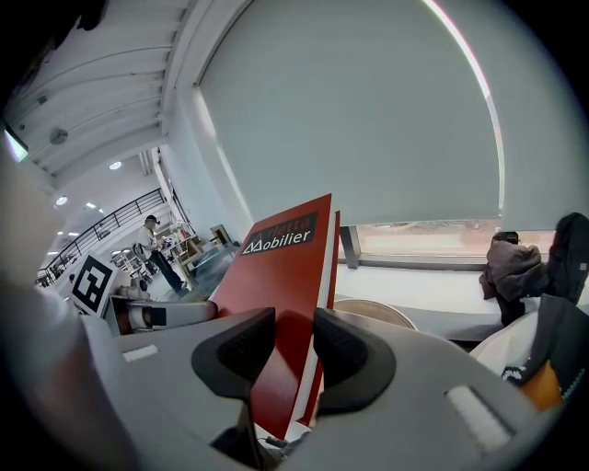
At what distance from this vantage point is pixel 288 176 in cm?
83.0

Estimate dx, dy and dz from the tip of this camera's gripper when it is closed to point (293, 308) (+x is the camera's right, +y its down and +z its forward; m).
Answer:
(0.005, 0.008, 0.007)

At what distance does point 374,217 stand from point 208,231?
2.146 metres

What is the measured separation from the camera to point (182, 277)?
231.1 centimetres

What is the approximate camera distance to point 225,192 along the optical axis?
1179 mm

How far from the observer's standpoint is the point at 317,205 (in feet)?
0.560

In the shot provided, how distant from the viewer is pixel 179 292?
6.477 feet

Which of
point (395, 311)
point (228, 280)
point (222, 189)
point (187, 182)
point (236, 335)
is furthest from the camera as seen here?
point (187, 182)

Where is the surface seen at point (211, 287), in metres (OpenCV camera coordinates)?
(-0.734, 0.426, 1.071)

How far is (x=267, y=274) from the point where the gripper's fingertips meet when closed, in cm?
4.7

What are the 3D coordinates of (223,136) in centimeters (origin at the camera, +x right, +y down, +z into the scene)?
(-62.9, -88.8, 97.3)

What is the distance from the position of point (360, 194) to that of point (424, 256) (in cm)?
57.0

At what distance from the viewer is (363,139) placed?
487mm

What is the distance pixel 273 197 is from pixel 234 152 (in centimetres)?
54.2

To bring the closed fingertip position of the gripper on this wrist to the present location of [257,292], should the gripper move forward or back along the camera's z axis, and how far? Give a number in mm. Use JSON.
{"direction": "forward", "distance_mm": 33}

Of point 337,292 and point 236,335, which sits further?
point 337,292

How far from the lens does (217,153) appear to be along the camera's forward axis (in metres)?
1.093

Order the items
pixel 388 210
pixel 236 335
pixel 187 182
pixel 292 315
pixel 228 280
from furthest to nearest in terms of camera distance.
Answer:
pixel 187 182 > pixel 388 210 > pixel 228 280 > pixel 292 315 > pixel 236 335

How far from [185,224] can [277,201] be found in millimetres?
4607

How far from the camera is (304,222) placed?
0.525ft

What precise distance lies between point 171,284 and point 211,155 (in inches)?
99.64

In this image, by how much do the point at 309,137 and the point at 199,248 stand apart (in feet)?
7.120

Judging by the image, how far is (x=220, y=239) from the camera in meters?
1.409

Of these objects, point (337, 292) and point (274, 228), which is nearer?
point (274, 228)

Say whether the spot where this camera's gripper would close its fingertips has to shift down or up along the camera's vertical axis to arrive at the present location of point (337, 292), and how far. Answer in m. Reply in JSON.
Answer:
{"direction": "down", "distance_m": 0.284}

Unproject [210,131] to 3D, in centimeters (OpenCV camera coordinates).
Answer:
(-81.3, -102.7, 101.1)
